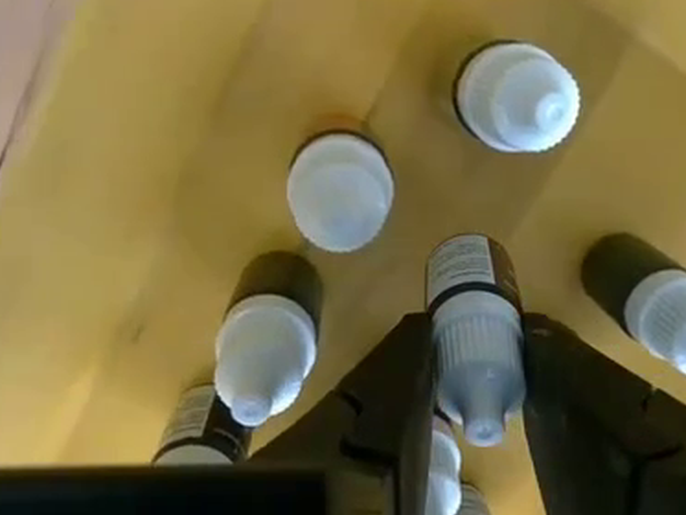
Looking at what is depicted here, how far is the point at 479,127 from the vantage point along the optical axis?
9.5cm

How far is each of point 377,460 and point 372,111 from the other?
85mm

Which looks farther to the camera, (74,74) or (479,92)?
(74,74)

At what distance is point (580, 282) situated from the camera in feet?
0.468

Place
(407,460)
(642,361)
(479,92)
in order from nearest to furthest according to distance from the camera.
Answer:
(407,460)
(479,92)
(642,361)

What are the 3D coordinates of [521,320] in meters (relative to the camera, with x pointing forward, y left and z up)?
(0.099, -0.031, -0.011)

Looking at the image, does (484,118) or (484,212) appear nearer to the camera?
(484,118)

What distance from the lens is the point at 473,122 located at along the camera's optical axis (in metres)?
0.096

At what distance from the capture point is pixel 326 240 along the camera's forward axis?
92mm

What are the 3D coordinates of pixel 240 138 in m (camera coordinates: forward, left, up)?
(0.128, 0.021, 0.025)

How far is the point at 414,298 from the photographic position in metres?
0.143

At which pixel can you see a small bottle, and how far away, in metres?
[468,330], 0.099 metres

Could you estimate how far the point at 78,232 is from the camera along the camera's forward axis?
13.5 centimetres

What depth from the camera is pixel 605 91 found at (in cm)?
12.6

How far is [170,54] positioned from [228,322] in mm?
56

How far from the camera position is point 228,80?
12.4cm
